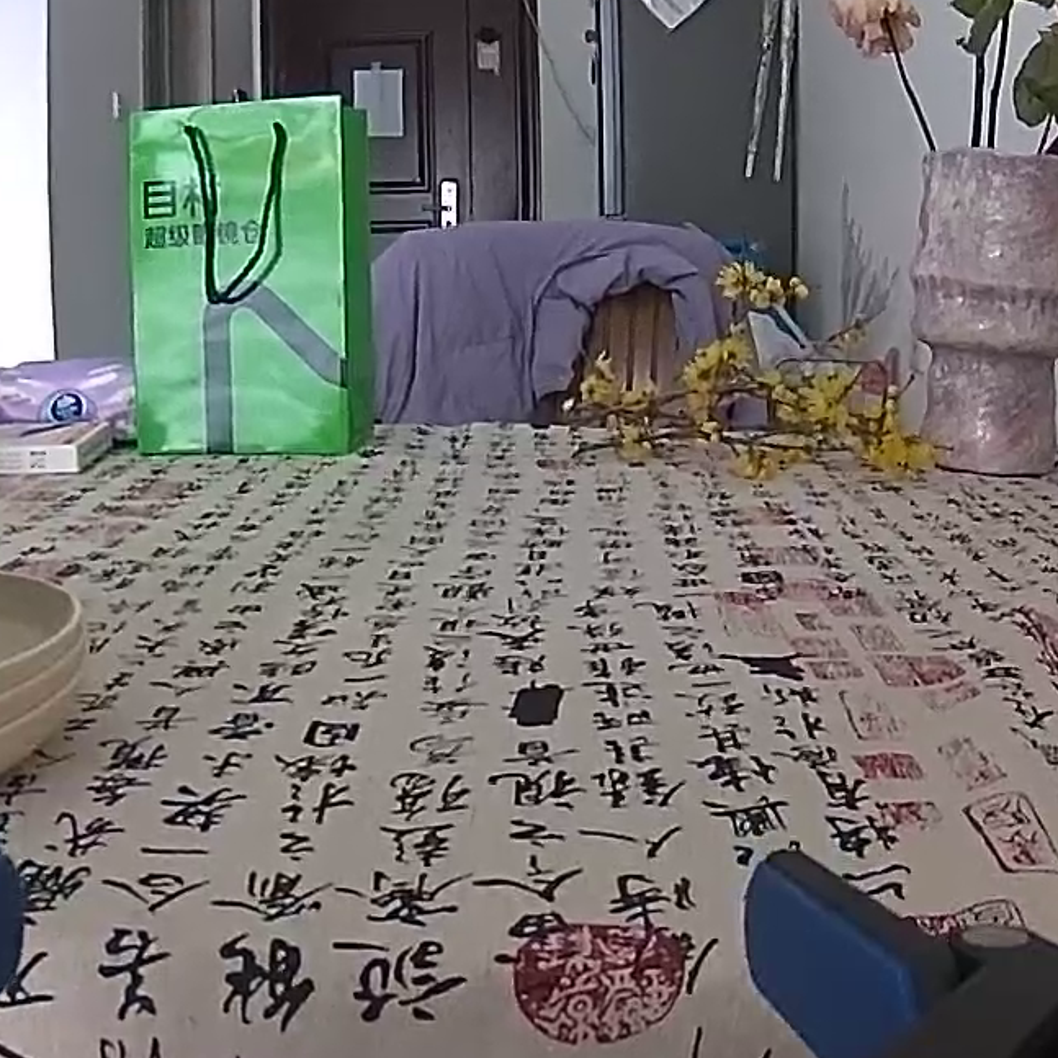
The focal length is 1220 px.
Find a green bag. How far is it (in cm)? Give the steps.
Location: (252, 300)
Opposite edges: (131, 280), (368, 275)
Size in the image = √((368 − 131)² + (280 − 275)²) = 237 px
True size ≈ 19.0 cm
Depth = focal length × true size ÷ size in the image = 1220 × 19.0 ÷ 237 = 97.8 cm
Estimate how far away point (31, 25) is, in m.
2.972
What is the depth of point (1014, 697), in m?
0.418
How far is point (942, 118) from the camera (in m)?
1.978
